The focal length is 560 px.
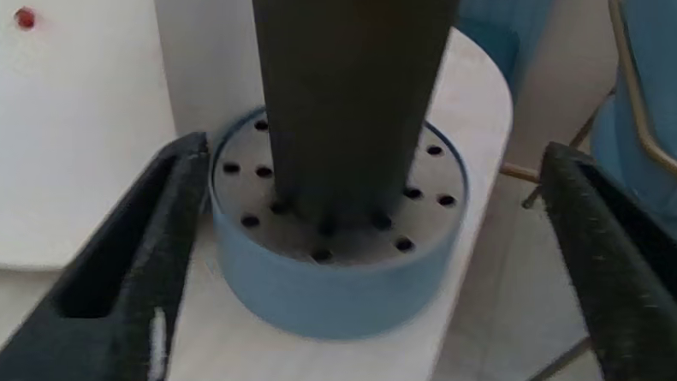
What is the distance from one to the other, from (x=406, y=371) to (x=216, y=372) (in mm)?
85

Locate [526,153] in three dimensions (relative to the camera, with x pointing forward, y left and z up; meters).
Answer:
(1.330, -0.445, 0.088)

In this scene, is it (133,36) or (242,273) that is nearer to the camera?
(133,36)

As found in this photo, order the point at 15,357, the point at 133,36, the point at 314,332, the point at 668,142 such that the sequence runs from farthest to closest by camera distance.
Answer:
the point at 668,142
the point at 314,332
the point at 133,36
the point at 15,357

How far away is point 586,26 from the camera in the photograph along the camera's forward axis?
1.09 metres

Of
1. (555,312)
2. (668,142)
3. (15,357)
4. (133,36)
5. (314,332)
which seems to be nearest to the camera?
(15,357)

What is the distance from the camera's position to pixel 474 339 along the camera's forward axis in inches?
41.89

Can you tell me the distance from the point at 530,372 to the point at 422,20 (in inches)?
38.50

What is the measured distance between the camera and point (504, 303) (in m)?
1.12

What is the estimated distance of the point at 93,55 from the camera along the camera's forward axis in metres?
0.20

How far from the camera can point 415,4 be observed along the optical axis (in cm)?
17.3

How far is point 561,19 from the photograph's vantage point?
1.10 metres

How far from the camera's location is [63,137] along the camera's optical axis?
0.735 feet

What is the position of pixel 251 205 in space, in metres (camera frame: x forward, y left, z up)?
(0.256, 0.040, -0.007)

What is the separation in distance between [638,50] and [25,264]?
2.521 ft

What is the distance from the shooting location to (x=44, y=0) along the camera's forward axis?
0.611ft

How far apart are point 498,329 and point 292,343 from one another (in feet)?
2.97

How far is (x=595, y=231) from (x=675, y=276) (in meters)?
0.02

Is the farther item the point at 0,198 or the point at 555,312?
the point at 555,312

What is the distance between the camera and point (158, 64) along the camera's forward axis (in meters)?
0.21

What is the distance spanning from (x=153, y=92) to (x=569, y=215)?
16.6 cm

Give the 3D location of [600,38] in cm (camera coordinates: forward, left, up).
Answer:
(110.1, -51.6, 29.9)

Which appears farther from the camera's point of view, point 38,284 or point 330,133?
point 38,284
